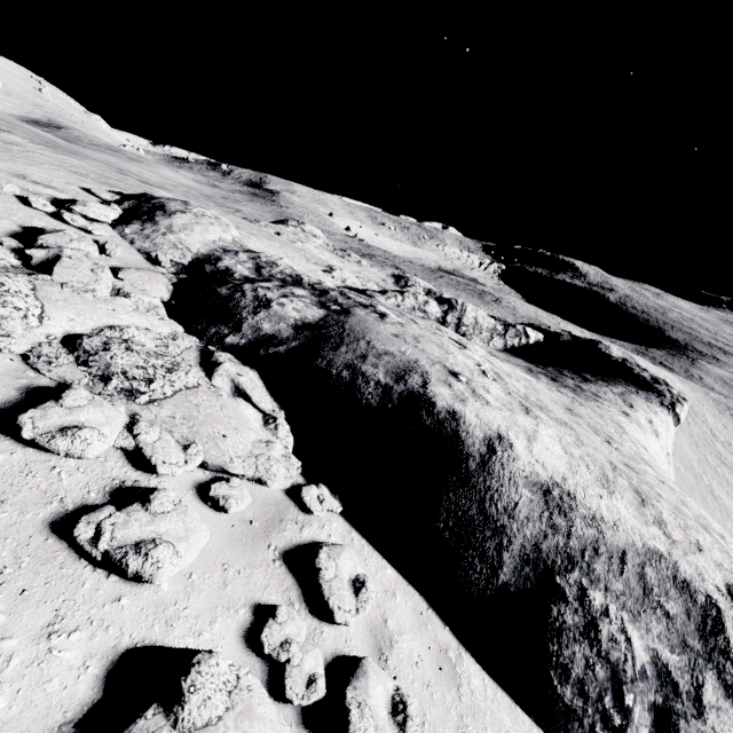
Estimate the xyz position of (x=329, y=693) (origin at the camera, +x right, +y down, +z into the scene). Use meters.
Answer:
(-0.37, 3.29, 3.69)

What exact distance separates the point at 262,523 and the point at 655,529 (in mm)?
6789

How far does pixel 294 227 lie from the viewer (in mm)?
36625

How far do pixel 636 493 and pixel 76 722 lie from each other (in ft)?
28.3

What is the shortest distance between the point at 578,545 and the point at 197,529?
574 cm

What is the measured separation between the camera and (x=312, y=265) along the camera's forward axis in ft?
74.4

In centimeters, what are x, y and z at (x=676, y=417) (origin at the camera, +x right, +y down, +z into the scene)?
(1463, 241, 1731)

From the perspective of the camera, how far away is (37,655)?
8.87 feet

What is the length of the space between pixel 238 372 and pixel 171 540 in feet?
10.4

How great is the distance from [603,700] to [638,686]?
65 cm

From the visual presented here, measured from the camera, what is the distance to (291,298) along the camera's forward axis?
8594mm

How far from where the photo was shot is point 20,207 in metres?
7.71

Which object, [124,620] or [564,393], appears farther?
[564,393]

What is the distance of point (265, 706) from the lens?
3041 mm

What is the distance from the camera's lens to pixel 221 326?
24.1ft

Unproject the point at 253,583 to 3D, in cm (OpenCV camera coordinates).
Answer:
(-127, 245, 413)

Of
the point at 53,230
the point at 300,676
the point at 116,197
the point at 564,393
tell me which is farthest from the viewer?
the point at 564,393

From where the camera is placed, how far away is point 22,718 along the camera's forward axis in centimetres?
244

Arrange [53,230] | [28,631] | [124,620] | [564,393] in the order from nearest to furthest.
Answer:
1. [28,631]
2. [124,620]
3. [53,230]
4. [564,393]

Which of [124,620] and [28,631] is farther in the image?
[124,620]

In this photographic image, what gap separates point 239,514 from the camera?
4.75m

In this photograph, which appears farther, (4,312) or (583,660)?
(583,660)

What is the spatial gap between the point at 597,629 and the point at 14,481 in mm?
7592
